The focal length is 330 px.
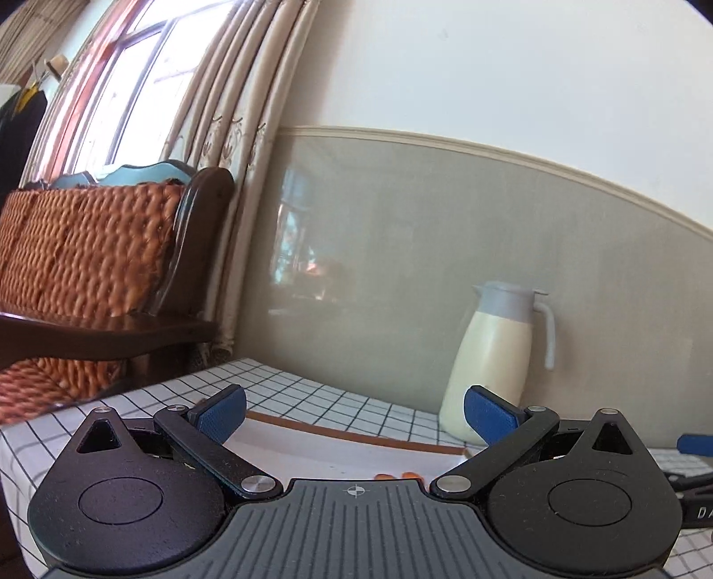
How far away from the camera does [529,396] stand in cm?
61.2

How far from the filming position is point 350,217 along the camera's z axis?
2.318 ft

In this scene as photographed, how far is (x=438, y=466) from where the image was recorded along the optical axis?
37.6 centimetres

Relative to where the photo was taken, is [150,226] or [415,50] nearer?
[150,226]

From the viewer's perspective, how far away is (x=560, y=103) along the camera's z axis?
589 millimetres

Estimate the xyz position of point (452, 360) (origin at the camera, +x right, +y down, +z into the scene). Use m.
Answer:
(0.198, 0.108, 0.655)

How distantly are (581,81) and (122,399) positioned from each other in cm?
118.0

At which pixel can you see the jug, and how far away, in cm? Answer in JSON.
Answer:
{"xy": [495, 356], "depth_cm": 49.9}

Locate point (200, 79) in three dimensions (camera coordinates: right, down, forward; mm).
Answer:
(-440, -647, 706)

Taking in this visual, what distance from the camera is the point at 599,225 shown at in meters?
0.570

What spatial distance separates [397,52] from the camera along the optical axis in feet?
2.264

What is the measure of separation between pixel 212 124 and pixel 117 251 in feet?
1.280

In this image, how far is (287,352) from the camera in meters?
0.741

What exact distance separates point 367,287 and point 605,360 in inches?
21.99

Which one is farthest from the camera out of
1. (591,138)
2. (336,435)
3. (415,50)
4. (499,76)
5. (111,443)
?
(415,50)

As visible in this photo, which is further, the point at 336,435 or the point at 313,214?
the point at 313,214

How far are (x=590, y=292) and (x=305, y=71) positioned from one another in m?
0.910

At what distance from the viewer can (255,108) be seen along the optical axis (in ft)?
2.267
